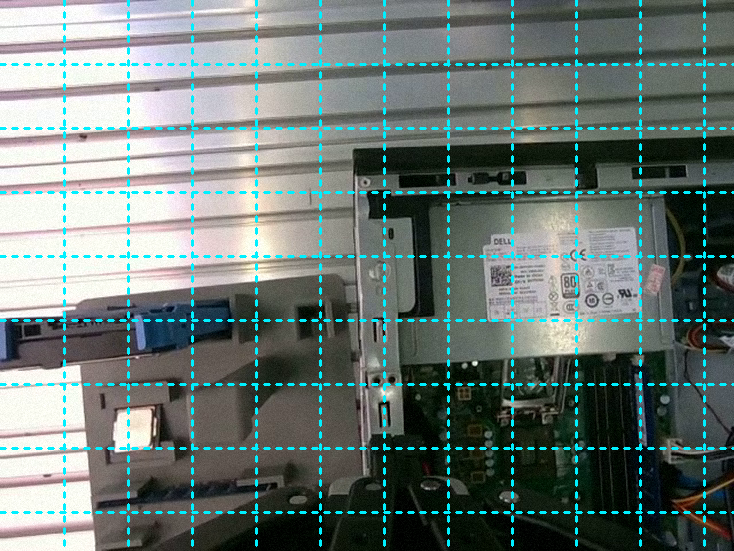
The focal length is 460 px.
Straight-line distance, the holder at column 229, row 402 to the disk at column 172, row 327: 2 in.
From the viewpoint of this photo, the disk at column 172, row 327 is 9 in away.
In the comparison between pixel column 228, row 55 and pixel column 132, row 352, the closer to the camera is pixel column 132, row 352.
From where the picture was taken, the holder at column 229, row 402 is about 9 in away.
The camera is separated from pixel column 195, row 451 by 14 in.
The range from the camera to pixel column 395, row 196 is 8 in.
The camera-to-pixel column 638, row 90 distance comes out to 15 in.
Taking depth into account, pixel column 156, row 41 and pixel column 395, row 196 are 12 in apart.
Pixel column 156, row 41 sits 15 in from the camera.
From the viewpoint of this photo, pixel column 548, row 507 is 4 in away.
